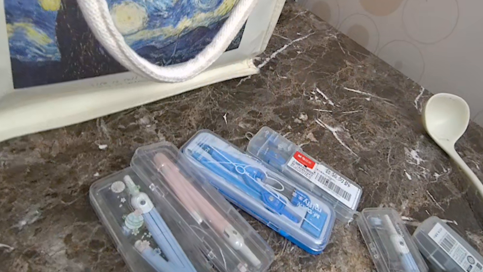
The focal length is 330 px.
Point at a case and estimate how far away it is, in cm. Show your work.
Location: (252, 185)
Edge pixels: (187, 142), (330, 235)
Span in pixels = √((330 − 187)² + (235 − 142)²) = 171 px
Actual span ≈ 15.7 cm
Depth = focal length × actual span / span in pixels = 330 × 15.7 / 171 = 30.3 cm
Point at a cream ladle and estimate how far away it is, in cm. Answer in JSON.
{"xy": [446, 112], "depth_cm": 48.2}
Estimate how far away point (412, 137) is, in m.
0.474
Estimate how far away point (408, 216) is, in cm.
35.7
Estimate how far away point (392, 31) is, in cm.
70.2
